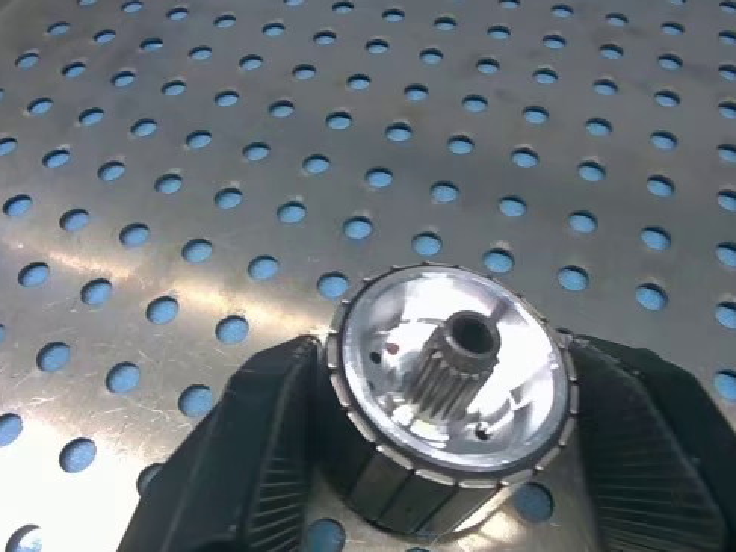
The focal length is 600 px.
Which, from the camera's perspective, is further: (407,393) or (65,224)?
(65,224)

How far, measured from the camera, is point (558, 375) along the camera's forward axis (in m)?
0.089

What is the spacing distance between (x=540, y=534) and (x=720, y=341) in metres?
0.058

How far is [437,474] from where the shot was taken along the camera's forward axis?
0.081 meters

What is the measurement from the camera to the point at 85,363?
11.8cm

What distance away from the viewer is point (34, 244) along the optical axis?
0.446 ft

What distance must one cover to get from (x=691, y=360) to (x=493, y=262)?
45mm

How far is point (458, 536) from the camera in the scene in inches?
3.92

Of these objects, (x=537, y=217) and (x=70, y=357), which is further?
(x=537, y=217)

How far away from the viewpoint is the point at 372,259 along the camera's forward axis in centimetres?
13.4

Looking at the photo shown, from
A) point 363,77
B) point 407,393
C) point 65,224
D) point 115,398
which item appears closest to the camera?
point 407,393

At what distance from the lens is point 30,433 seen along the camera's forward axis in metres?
0.110

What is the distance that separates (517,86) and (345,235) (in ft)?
0.234

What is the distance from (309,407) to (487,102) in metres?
0.106

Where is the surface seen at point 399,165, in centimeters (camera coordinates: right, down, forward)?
(0.8, -2.8, 15.0)

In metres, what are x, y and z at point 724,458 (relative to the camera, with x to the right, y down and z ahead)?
(0.040, 0.021, 0.067)

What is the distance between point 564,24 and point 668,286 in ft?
0.324

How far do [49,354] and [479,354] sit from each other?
3.45 inches

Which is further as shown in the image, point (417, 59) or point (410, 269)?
point (417, 59)

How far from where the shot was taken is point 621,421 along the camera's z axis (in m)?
0.084

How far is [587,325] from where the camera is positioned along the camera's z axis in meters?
0.124

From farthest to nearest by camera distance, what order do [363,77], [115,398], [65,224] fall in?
1. [363,77]
2. [65,224]
3. [115,398]

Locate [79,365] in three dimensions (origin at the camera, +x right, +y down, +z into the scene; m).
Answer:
(-0.057, 0.018, 0.118)
